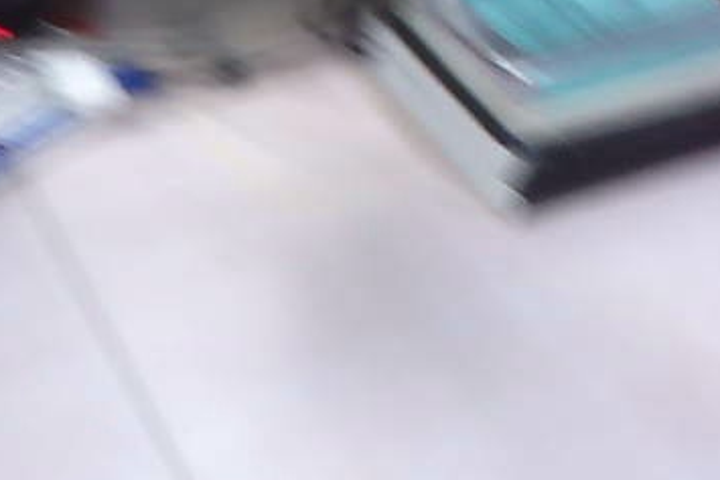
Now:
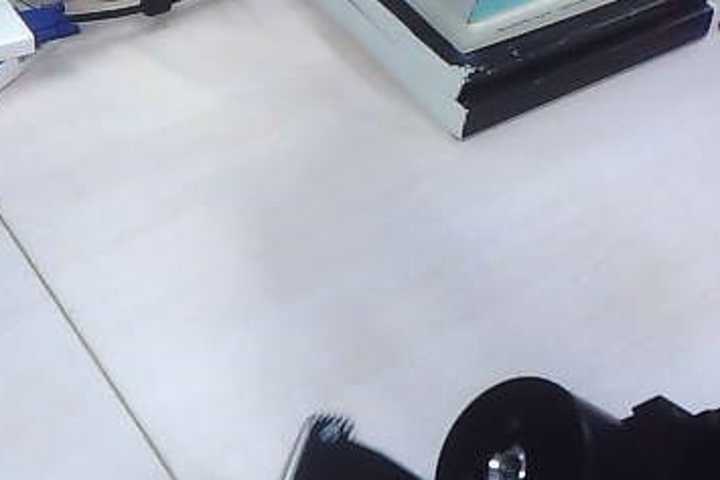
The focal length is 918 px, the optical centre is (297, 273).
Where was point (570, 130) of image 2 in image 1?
[618, 223]
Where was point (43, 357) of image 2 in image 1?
[92, 392]
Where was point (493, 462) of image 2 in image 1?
moved
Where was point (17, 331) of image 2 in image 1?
[69, 364]
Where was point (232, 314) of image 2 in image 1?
[277, 368]
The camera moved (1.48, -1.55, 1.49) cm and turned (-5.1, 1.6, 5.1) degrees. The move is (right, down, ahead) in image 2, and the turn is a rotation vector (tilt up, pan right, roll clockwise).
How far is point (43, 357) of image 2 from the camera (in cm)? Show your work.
In image 1: (92, 392)
Lens distortion: small
Corrected for the turn = (92, 392) rotated by (5.1, -1.6, -5.1) degrees = (75, 329)
Disparity in x = 75 - 43 = 32 px
Pixels from centre = 75 - 297 = -222 px
Depth = (focal length * move right - pixels from centre * move ahead) / disparity = (918 * 1.48 - (-222) * 1.49) / 32 = (1358.64 - (-330.78)) / 32 = 1689.42 / 32 = 52.8 cm
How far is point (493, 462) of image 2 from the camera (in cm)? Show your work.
In image 1: it moved, so can't triangulate
Estimated depth ~ 29.4 cm
